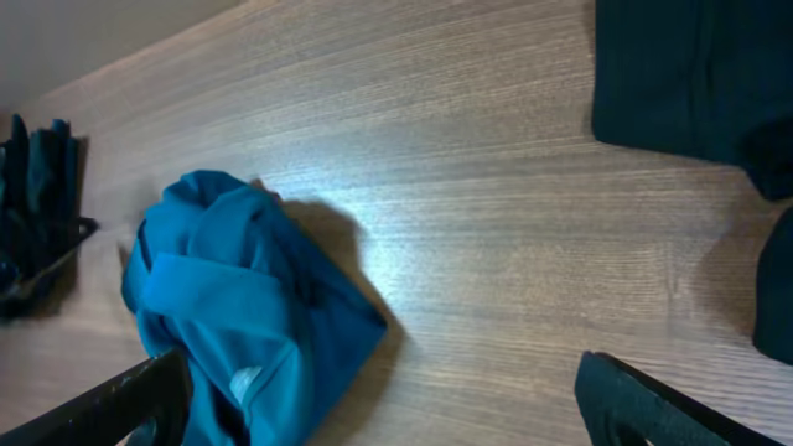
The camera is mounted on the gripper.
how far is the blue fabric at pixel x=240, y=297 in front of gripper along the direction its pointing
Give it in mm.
167
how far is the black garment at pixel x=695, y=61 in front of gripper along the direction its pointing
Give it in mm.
166
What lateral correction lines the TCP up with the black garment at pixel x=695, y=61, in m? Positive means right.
+0.166
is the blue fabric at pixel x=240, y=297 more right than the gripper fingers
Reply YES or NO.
NO.
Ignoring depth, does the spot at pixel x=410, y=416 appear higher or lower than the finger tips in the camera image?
Lower.
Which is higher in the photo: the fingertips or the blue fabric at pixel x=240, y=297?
The blue fabric at pixel x=240, y=297.
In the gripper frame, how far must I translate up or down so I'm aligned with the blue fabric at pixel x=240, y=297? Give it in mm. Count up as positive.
-98
